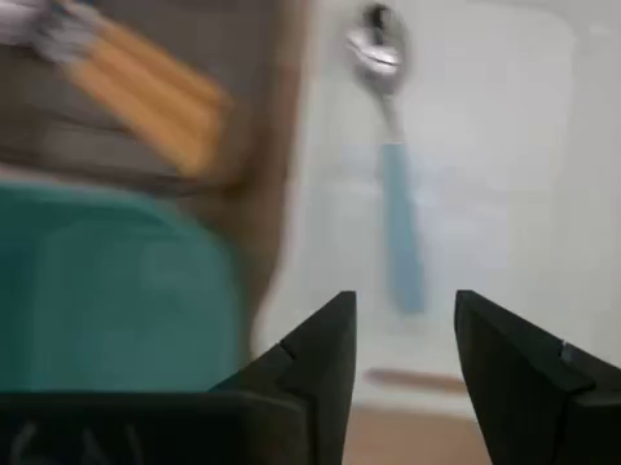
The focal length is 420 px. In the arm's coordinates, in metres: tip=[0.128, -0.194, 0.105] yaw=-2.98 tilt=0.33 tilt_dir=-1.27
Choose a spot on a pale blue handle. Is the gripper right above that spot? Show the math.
Pale blue handle: pixel (406, 278)
Where the gripper would land: (394, 264)
Error right in the image: about 0.007 m
Error up in the image: about -0.007 m
Image right, in the arm's axes = (cos(yaw), sin(yaw)) = (cos(-2.98), sin(-2.98)) = (-0.987, -0.161)
Image up, in the arm's axes = (-sin(yaw), cos(yaw)) = (0.161, -0.987)
Move = error right * image right + error up * image up = 0.007 * (-0.987, -0.161) + (-0.007) * (0.161, -0.987) = (-0.008, 0.006) m
Goal = tip + move = (0.128, -0.194) + (-0.008, 0.006) = (0.120, -0.188) m
Length of the move = sqrt((-0.008)^2 + 0.006^2) = 0.010 m
Lined up (within 0.02 m)? 0.010 < 0.02, so yes
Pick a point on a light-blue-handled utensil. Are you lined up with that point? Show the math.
Light-blue-handled utensil: pixel (378, 44)
Where the gripper would land: (394, 264)
Error right in the image: about -0.008 m
Error up in the image: about 0.112 m
Image right, in the arm's axes = (cos(yaw), sin(yaw)) = (cos(-2.98), sin(-2.98)) = (-0.987, -0.161)
Image up, in the arm's axes = (-sin(yaw), cos(yaw)) = (0.161, -0.987)
Move = error right * image right + error up * image up = -0.008 * (-0.987, -0.161) + 0.112 * (0.161, -0.987) = (0.026, -0.109) m
Goal = tip + move = (0.128, -0.194) + (0.026, -0.109) = (0.154, -0.303) m
Length of the move = sqrt(0.026^2 + (-0.109)^2) = 0.112 m
Lined up (within 0.02 m)? 0.112 >= 0.02, so no
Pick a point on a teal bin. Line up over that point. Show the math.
Teal bin: pixel (96, 302)
Where the gripper would land: (394, 264)
Error right in the image: about -0.167 m
Error up in the image: about -0.022 m
Image right, in the arm's axes = (cos(yaw), sin(yaw)) = (cos(-2.98), sin(-2.98)) = (-0.987, -0.161)
Image up, in the arm's axes = (-sin(yaw), cos(yaw)) = (0.161, -0.987)
Move = error right * image right + error up * image up = -0.167 * (-0.987, -0.161) + (-0.022) * (0.161, -0.987) = (0.161, 0.049) m
Goal = tip + move = (0.128, -0.194) + (0.161, 0.049) = (0.289, -0.145) m
Length of the move = sqrt(0.161^2 + 0.049^2) = 0.168 m
Lined up before moving (within 0.02 m)? 0.168 >= 0.02, so no
